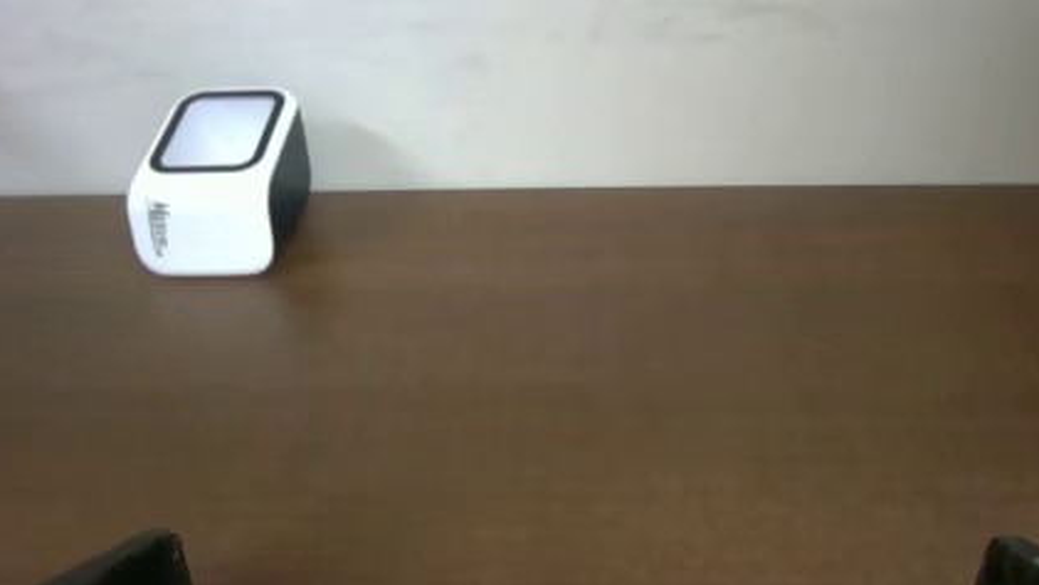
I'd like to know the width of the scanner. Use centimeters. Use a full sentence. The scanner is approximately 11.5 centimetres in width.
